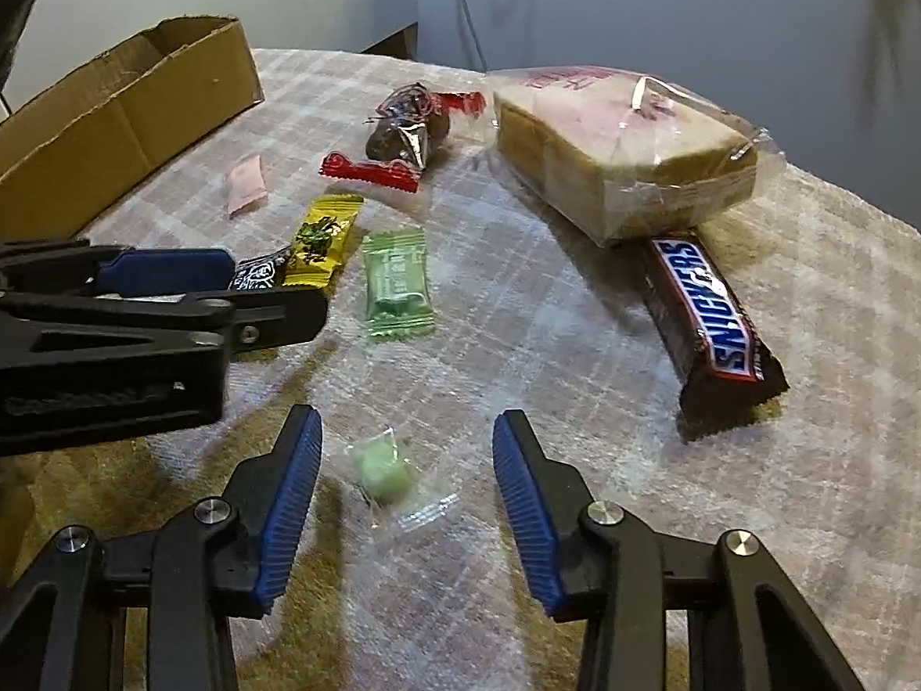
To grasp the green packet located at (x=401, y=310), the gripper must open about 22 millimetres.
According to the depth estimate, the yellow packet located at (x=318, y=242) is 191 millimetres from the camera.
